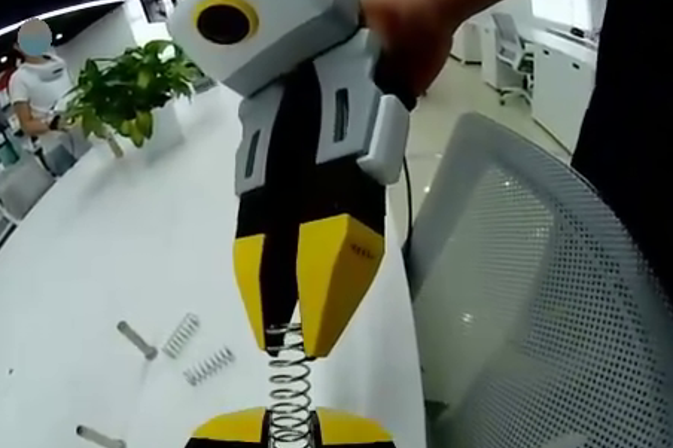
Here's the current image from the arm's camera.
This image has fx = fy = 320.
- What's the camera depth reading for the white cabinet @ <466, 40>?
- approx. 295.4 centimeters
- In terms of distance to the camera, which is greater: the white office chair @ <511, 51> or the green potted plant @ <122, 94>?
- the white office chair
